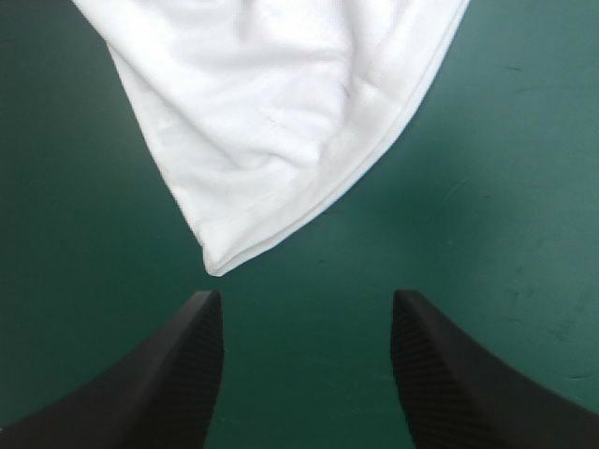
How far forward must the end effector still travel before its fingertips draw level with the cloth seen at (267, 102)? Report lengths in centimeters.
13.0
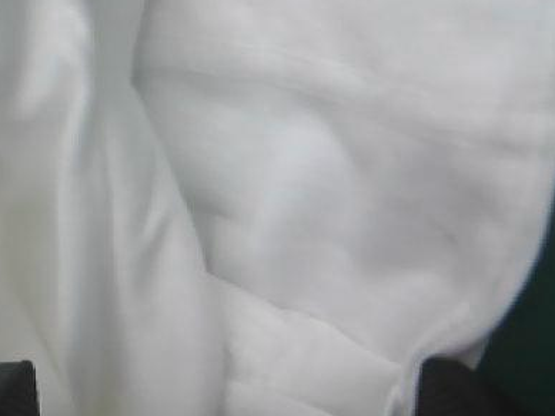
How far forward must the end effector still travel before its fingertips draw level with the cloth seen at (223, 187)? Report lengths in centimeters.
3.5
